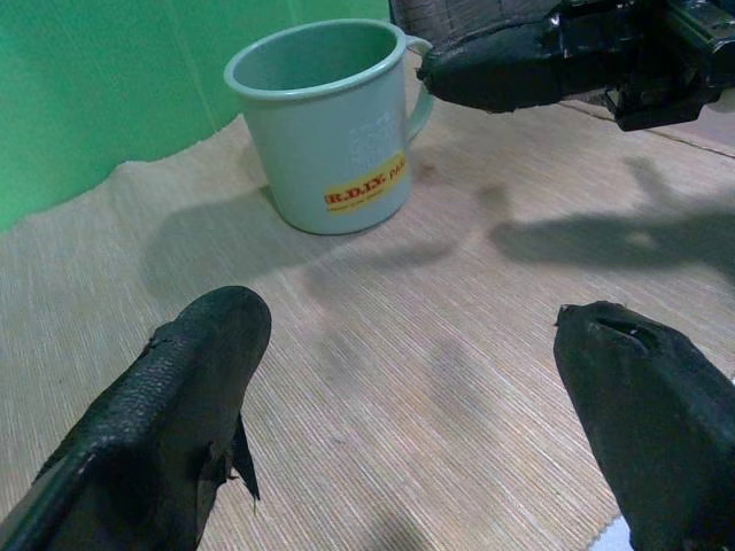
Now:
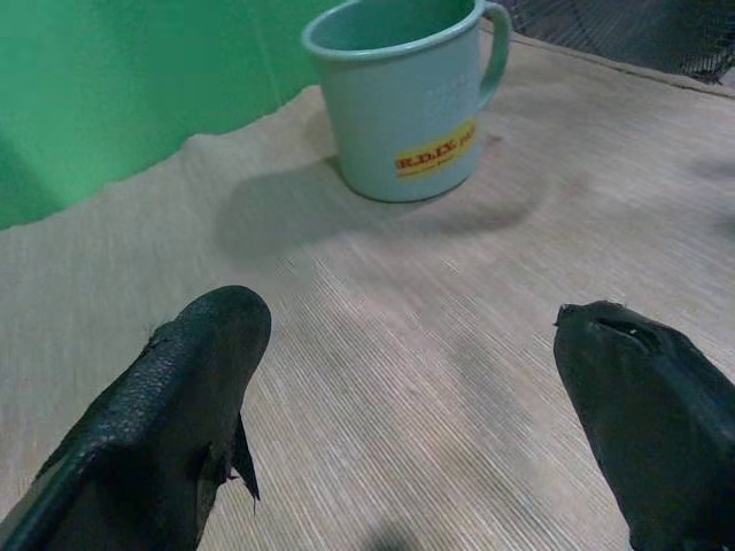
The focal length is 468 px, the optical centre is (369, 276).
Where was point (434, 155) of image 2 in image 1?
[363, 190]
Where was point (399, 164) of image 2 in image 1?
[328, 199]
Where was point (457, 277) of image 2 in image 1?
[389, 313]
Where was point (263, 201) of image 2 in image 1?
[195, 234]
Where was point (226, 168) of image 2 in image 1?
[157, 198]
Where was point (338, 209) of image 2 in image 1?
[271, 243]
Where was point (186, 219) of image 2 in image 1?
[113, 255]
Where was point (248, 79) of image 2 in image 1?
[180, 105]
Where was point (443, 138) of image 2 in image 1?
[372, 173]
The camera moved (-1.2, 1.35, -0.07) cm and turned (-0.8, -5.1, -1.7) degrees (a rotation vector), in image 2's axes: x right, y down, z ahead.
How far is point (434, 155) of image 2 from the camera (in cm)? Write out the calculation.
Same point in image 1: (363, 190)
Lens distortion: small
Corrected for the turn = (363, 190) rotated by (0.8, 5.1, 1.7) degrees = (407, 183)
Parallax in y = 183 - 155 = 28 px
Pixels from centre = 183 - 276 = -93 px
Depth = (focal length * move down - pixels from centre * move ahead) / parallax = (468 * 1.35 - (-93) * (-0.07)) / 28 = (631.8 - 6.51) / 28 = 625.29 / 28 = 22.3 cm
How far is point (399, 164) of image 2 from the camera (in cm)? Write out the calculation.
Same point in image 1: (328, 199)
Lens distortion: small
Corrected for the turn = (328, 199) rotated by (0.8, 5.1, 1.7) degrees = (372, 192)
Parallax in y = 192 - 164 = 28 px
Pixels from centre = 192 - 276 = -84 px
Depth = (focal length * move down - pixels from centre * move ahead) / parallax = (468 * 1.35 - (-84) * (-0.07)) / 28 = (631.8 - 5.88) / 28 = 625.92 / 28 = 22.4 cm
